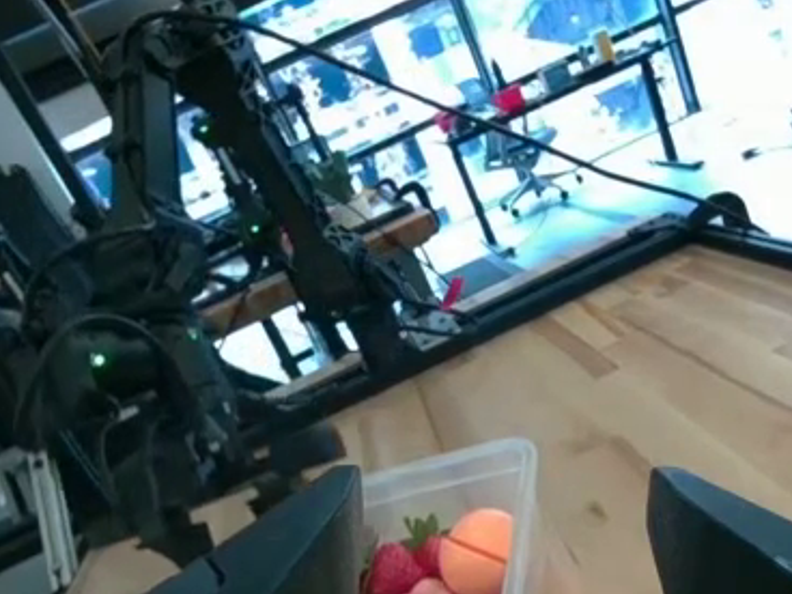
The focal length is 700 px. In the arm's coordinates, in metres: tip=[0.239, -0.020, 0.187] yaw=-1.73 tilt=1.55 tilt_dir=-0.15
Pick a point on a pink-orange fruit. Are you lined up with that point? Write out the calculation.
Pink-orange fruit: pixel (476, 556)
Going straight down, the gripper lands: below the picture
Error right in the picture ≈ -0.068 m
Error up in the picture ≈ 0.225 m
Picture right, in the arm's axes = (cos(yaw), sin(yaw)) = (cos(-1.73), sin(-1.73)) = (-0.159, -0.987)
Picture up, in the arm's axes = (-sin(yaw), cos(yaw)) = (0.987, -0.159)
Move = error right * picture right + error up * picture up = -0.068 * (-0.159, -0.987) + 0.225 * (0.987, -0.159) = (0.233, 0.031) m
Goal = tip + move = (0.239, -0.020) + (0.233, 0.031) = (0.472, 0.011) m
Distance to move = sqrt(0.233^2 + 0.031^2) = 0.235 m
Lined up (within 0.02 m)? 0.235 >= 0.02, so no
